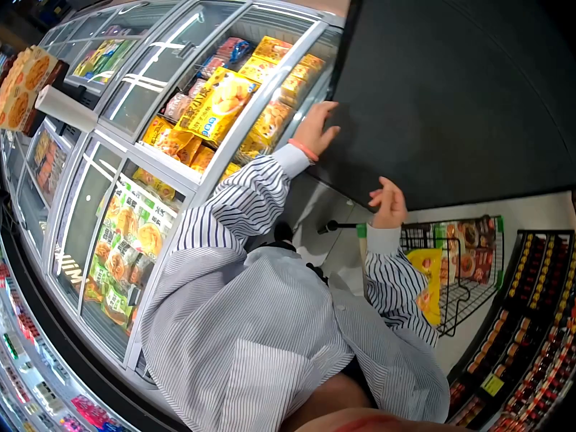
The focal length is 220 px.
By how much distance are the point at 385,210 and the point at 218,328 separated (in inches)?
12.65

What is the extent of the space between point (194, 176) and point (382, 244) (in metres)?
0.50

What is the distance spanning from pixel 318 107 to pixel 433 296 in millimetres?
682

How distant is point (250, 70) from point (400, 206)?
3.017ft

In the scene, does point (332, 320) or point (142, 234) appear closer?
point (332, 320)

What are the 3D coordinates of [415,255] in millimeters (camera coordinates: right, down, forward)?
(424, 129, 642)

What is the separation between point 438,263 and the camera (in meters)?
0.60

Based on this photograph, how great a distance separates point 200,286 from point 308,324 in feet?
0.42

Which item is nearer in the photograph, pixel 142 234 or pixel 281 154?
pixel 281 154

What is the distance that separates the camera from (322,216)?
1.41 metres

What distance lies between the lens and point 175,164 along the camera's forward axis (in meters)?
0.57

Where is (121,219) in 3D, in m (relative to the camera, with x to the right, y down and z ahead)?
(-0.699, 0.015, 0.738)

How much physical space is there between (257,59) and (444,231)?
4.185 feet

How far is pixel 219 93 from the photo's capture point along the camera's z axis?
2.684 ft

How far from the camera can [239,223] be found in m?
0.41

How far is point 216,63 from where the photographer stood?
3.047 feet

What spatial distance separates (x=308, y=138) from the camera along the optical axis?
1.299 feet

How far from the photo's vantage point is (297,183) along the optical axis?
144.5cm

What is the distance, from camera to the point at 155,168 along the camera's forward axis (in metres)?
0.57

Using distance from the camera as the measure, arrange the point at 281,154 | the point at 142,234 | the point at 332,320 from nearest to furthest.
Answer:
the point at 332,320
the point at 281,154
the point at 142,234

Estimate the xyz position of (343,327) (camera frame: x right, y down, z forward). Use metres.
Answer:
(0.068, 0.134, 0.237)

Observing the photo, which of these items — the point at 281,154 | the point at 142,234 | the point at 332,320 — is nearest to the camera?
the point at 332,320
